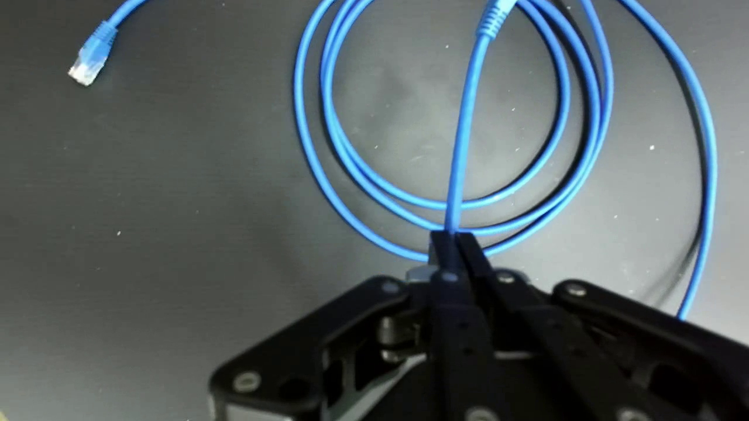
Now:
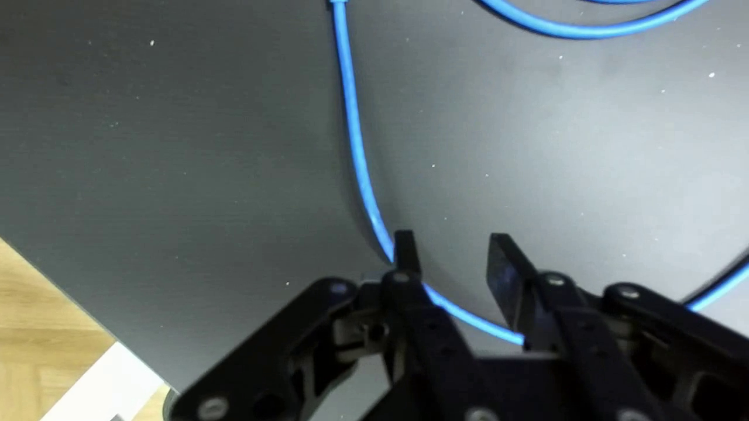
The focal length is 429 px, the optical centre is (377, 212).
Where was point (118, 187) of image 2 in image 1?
[71, 331]
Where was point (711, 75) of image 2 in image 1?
hidden
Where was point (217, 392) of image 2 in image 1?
on the gripper
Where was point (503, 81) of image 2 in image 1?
hidden
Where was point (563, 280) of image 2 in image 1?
on the gripper
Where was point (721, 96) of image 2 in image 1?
hidden
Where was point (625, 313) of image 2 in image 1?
on the gripper
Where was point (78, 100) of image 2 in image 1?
[57, 264]
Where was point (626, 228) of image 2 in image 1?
hidden
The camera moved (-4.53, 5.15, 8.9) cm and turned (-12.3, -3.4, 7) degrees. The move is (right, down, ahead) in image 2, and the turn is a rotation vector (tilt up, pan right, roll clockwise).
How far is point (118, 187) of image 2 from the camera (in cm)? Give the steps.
In image 1: (71, 331)
Lens distortion: small
With the camera's turn undone = (71, 331) rotated by (12.3, 3.4, -7) degrees = (129, 265)
Shift in y = 265 - 187 = 78 px
Pixels from centre = 265 - 212 = 53 px
Depth = (focal length * move down - pixels from centre * move ahead) / shift = (429 * 5.15 - 53 * 8.9) / 78 = (2209.35 - 471.7) / 78 = 1737.65 / 78 = 22.3 cm
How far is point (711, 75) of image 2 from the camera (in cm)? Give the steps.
In image 1: hidden, so can't triangulate
Depth by eye: about 22.7 cm
